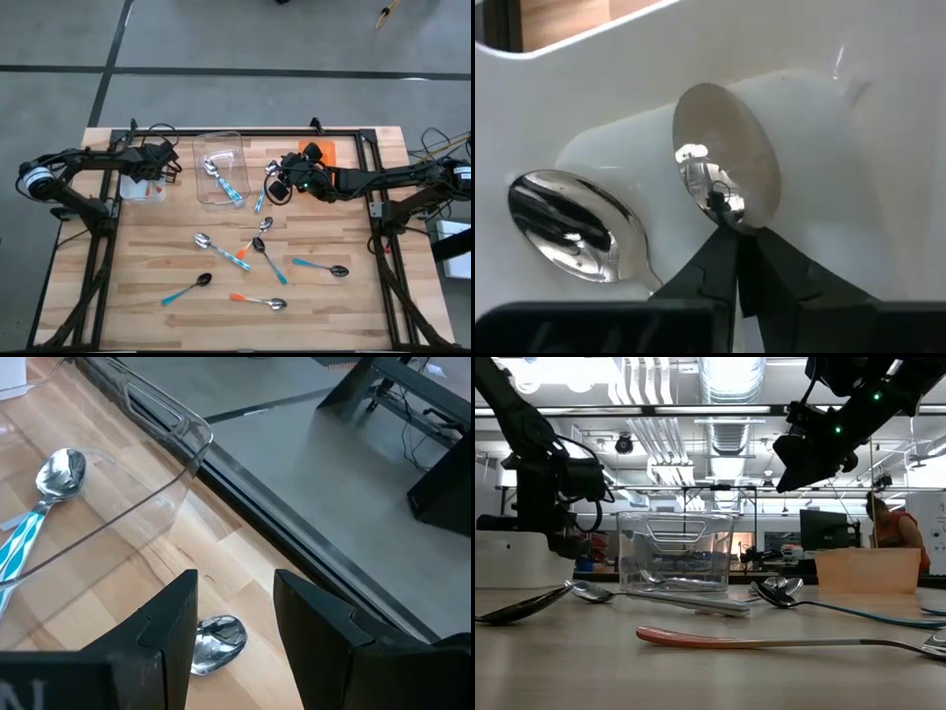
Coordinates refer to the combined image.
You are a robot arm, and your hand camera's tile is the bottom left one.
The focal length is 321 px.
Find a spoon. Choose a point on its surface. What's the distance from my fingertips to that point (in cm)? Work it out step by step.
Where the fingertips would meet: pixel (244, 584), depth ~ 10.9 cm
Spoon: pixel (217, 636), depth ~ 25.5 cm
Forward = object depth - fingertip depth = 25.5 - 10.9 = 14.6 cm
Right of the fingertips ~ -0.7 cm
Down from the fingertips ~ 6.7 cm
Straight-line distance = sqrt(forward**2 + right**2 + down**2) = sqrt(14.6**2 + (-0.7)**2 + 6.7**2) = 16.1 cm
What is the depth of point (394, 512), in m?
2.044
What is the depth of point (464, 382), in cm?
253.6
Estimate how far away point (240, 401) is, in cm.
241.6
